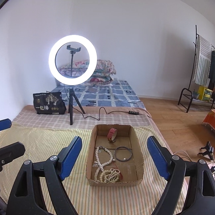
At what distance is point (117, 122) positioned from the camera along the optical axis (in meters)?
0.569

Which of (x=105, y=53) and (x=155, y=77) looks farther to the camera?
(x=155, y=77)

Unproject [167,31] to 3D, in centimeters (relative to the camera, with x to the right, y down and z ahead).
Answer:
(103.5, -138.2, 121.4)

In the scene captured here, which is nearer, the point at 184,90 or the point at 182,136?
the point at 182,136

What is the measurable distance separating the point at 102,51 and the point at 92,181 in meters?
1.696

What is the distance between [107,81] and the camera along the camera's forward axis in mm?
1265

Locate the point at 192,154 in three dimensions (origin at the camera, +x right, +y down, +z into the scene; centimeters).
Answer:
(81.6, 45.1, 64.0)

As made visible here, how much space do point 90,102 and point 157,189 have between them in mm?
754

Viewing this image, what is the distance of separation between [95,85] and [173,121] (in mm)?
1150

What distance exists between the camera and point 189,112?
1391 millimetres

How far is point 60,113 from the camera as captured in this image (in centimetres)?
61.3

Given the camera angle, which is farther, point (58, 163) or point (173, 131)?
point (173, 131)

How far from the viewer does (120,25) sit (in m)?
1.260

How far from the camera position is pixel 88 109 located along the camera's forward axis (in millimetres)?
690

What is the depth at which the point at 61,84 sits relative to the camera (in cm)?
123.8

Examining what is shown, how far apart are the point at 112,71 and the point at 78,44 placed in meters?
0.819

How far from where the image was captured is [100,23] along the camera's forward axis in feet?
4.109
